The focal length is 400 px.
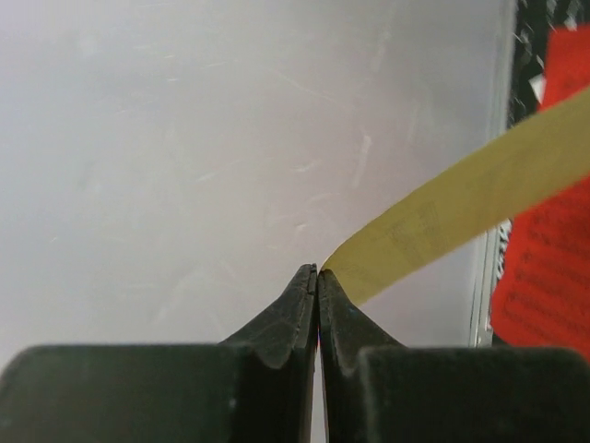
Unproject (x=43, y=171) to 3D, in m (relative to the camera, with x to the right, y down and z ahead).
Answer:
(-0.197, -0.039, 0.326)

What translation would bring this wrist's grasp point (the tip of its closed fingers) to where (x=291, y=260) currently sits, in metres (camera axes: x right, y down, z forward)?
(-0.011, 0.020, 0.252)

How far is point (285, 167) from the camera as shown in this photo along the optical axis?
15.58 inches

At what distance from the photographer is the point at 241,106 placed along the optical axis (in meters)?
0.379

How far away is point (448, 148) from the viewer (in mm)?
466

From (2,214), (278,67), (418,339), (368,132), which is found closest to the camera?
(2,214)

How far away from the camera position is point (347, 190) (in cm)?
42.0

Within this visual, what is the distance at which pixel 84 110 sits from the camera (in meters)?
0.334

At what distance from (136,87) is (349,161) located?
0.211 meters

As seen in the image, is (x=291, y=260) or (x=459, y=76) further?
(x=459, y=76)

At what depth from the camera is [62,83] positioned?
1.077ft

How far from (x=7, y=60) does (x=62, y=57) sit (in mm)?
36

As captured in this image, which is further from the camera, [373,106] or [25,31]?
[373,106]

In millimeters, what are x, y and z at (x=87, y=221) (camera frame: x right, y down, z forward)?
(-170, 1, 337)

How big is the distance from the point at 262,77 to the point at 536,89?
0.853ft

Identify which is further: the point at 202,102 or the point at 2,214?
the point at 202,102

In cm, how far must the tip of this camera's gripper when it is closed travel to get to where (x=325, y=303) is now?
4.7

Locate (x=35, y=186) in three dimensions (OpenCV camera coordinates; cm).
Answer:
(-20.2, -2.7, 32.4)

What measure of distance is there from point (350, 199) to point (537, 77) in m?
0.228

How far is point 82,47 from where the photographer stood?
33.2 cm

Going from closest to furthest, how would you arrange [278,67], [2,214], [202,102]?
1. [2,214]
2. [202,102]
3. [278,67]

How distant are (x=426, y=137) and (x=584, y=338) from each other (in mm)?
257

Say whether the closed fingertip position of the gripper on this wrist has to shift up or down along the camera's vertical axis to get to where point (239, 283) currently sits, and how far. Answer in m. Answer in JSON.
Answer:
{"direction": "down", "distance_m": 0.040}

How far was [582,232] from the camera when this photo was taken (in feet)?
1.070

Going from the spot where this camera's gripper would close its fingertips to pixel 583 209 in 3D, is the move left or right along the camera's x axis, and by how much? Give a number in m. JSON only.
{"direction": "right", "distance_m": 0.242}

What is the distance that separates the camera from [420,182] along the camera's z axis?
0.453 meters
